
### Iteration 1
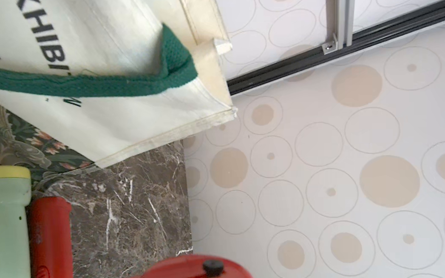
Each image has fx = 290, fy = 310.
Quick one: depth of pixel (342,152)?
685 millimetres
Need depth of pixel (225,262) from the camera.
84 millimetres
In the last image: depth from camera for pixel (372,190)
640 millimetres
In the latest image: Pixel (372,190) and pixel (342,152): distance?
98 millimetres

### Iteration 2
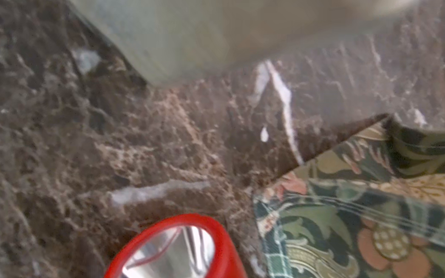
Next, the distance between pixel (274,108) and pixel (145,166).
69 millimetres
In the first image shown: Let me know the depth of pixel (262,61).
777 millimetres
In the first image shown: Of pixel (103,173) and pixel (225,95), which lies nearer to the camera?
Pixel (225,95)

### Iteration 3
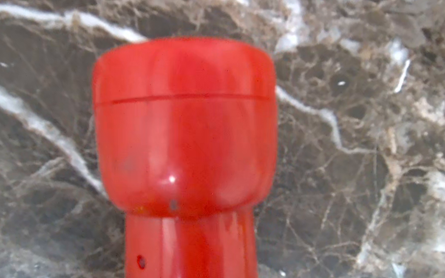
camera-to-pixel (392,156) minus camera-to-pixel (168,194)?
57 millimetres

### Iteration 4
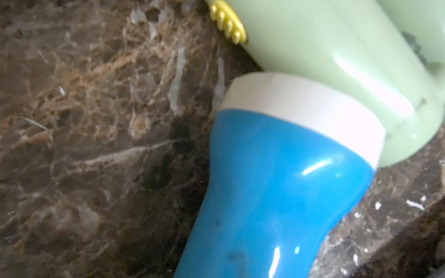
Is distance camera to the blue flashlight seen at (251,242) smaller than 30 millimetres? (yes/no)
No
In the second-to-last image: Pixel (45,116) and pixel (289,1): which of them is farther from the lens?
Pixel (289,1)
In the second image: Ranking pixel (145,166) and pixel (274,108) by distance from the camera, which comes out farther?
Pixel (274,108)
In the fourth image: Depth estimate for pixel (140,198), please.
99 millimetres
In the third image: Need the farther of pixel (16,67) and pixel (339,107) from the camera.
Pixel (339,107)
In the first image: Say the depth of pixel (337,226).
634 millimetres
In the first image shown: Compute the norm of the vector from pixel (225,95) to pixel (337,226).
518 millimetres
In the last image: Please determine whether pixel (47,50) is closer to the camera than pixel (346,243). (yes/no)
Yes
